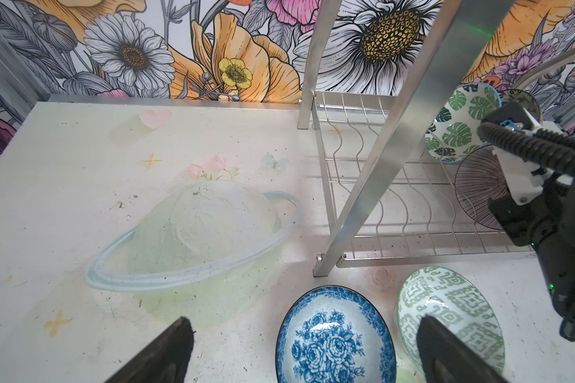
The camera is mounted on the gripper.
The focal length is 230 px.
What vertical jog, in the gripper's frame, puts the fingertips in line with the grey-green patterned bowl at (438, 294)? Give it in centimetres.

Down 15.0 cm.

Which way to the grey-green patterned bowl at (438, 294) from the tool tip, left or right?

Right.

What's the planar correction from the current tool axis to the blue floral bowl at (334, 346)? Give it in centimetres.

Right 3.4 cm and down 17.4 cm.

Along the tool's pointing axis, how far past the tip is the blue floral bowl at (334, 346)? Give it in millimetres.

~108 mm.

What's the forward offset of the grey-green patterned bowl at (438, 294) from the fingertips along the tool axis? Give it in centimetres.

~15.5 cm.

